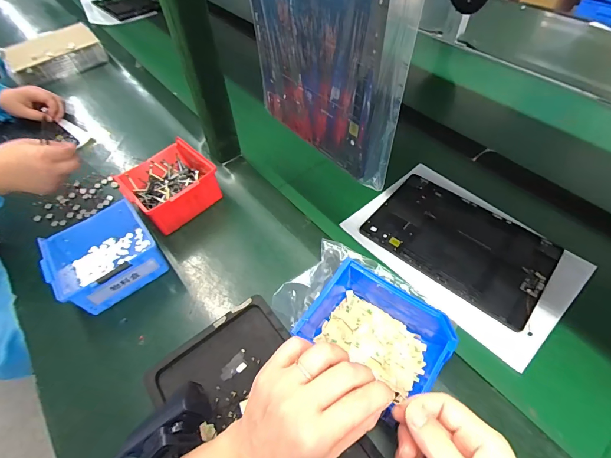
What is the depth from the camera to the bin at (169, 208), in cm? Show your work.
Opposite edges: (139, 209), (210, 161)
Physical size across the line of sight: about 14.0 cm
Apparent size = sqrt((210 - 139)^2 + (209 - 161)^2) = 86 px
Focal length: about 330 px
Distance = focal length * physical size / apparent size = 330 * 14.0 / 86 = 53.7 cm
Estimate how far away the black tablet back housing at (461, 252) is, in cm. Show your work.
Opposite edges: (381, 205), (543, 291)
Physical size across the line of sight: about 26.2 cm
Apparent size = sqrt((543 - 381)^2 + (291 - 205)^2) = 183 px
Distance = focal length * physical size / apparent size = 330 * 26.2 / 183 = 47.2 cm
